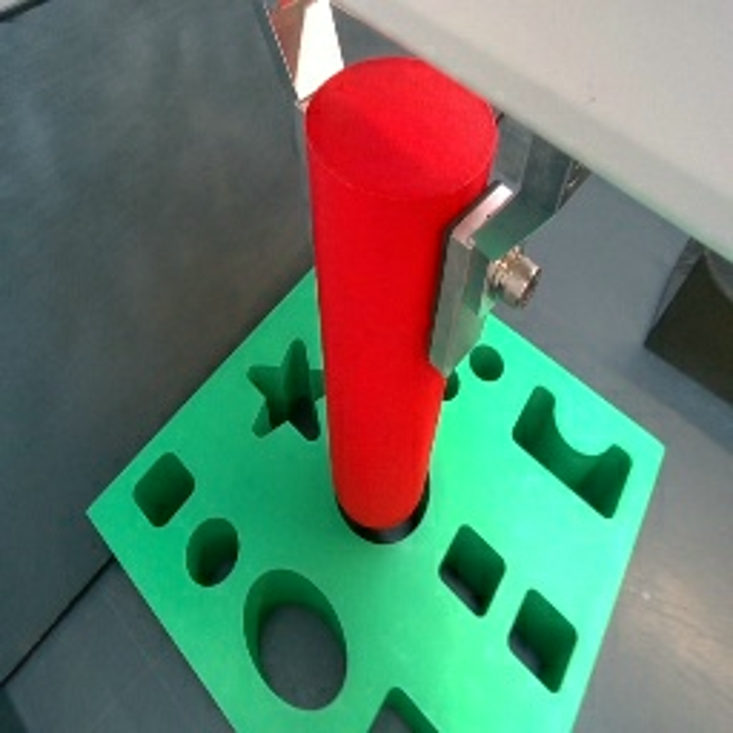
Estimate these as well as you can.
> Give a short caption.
Gripper inserting a peg into a board
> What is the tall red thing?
A cylinder
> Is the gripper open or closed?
Closed around an object
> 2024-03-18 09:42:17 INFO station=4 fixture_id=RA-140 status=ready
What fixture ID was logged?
The logged fixture ID is RA-140.
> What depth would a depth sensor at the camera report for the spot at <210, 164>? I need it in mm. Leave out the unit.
298
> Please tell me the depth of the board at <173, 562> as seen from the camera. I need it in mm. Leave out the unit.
222
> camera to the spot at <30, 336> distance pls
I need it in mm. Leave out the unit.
239
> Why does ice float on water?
Ice floats because it is less dense than liquid water.
